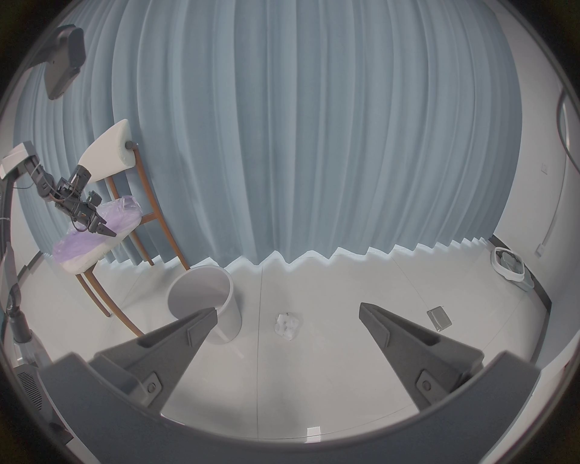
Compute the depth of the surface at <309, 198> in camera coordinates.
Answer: It's about 653 mm away.
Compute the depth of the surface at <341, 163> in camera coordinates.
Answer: It's about 557 mm away.
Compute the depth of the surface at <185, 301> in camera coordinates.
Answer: It's about 467 mm away.
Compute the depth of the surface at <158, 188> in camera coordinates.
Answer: It's about 525 mm away.
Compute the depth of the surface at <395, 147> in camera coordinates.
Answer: It's about 509 mm away.
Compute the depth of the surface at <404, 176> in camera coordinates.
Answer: It's about 573 mm away.
